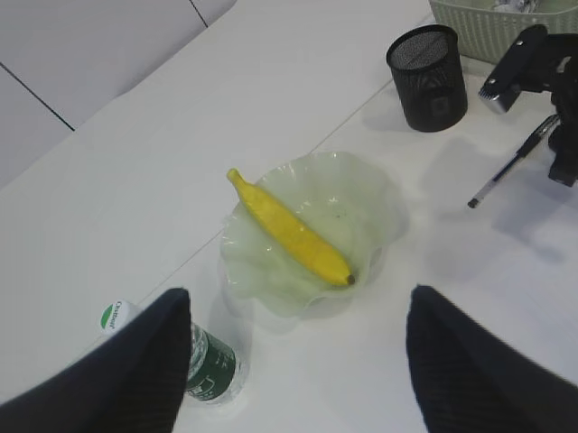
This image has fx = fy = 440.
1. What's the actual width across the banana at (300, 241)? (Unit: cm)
3.8 cm
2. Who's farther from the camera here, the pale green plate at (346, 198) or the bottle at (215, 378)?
The pale green plate
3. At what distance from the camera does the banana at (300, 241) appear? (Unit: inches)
20.7 in
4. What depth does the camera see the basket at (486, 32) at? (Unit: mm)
575 mm
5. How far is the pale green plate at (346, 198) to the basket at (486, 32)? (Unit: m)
0.280 m
